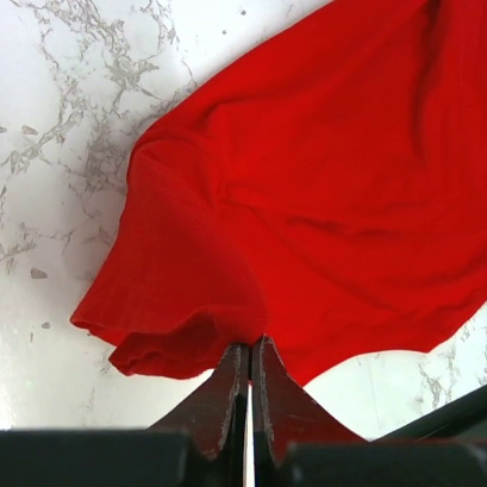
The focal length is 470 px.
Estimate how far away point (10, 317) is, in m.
0.295
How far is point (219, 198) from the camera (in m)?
0.331
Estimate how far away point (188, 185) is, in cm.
29.8
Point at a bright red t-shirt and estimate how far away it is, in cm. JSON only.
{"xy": [344, 179], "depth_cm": 38.0}
